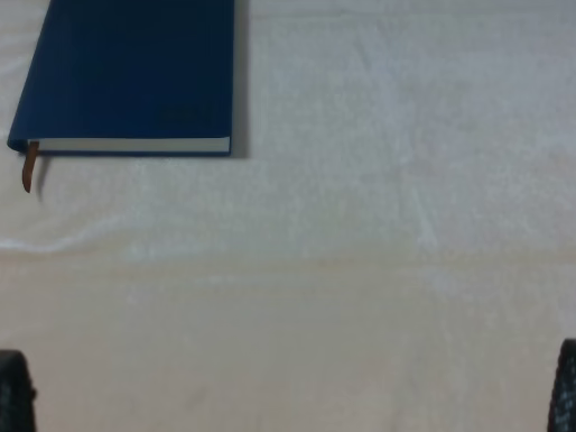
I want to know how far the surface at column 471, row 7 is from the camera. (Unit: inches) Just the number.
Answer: 24.5
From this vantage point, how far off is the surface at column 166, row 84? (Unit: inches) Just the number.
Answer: 20.1
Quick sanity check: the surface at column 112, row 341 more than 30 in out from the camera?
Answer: Nope
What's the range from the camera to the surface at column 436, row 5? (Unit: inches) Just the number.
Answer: 24.5
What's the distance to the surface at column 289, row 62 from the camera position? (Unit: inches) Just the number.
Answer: 22.2
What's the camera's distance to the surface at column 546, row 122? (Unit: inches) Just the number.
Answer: 21.0
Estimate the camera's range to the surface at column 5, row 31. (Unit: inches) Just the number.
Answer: 22.3
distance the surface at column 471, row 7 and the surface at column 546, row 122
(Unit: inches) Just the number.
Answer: 6.0
